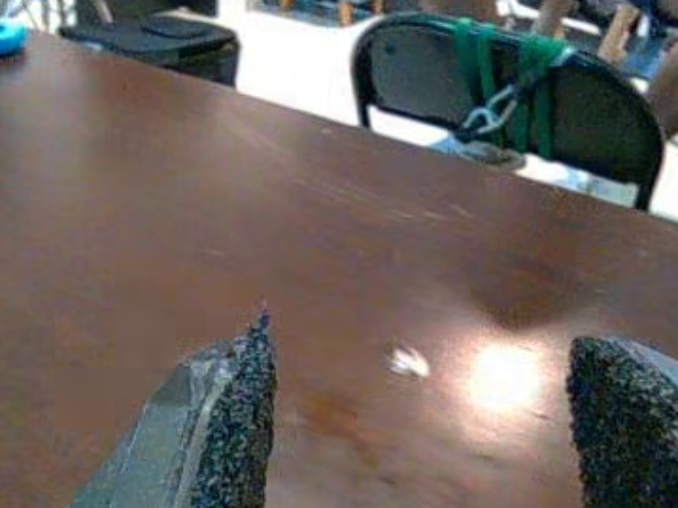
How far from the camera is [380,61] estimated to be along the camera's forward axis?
100.5 cm

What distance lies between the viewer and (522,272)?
48.6 centimetres

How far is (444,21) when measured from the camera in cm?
91.2

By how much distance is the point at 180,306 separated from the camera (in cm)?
42.2

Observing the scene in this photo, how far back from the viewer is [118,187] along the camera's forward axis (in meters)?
0.537

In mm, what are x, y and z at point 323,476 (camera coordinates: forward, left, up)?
(323, 6, -94)

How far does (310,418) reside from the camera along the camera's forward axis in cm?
35.3

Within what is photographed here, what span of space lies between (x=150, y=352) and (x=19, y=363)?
0.198 feet

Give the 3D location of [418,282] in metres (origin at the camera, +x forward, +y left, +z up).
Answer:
(0.466, -0.049, -0.017)

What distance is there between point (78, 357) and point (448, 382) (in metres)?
0.183

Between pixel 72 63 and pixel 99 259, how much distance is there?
0.367 metres

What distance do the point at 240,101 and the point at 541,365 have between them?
412 millimetres

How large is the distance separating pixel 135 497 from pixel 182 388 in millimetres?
17

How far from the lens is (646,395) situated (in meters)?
0.089

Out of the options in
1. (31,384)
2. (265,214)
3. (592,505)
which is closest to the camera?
(592,505)

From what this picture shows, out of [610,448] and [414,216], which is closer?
[610,448]

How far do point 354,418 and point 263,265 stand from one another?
0.465 feet

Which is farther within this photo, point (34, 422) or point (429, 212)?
point (429, 212)

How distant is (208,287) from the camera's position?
0.439 m

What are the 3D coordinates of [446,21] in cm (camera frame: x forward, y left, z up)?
(91.1, -12.8, 27.5)

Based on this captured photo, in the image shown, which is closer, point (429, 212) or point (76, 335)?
point (76, 335)

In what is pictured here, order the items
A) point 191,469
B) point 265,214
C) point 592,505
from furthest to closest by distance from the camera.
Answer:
point 265,214
point 592,505
point 191,469

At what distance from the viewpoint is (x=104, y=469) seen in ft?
0.263
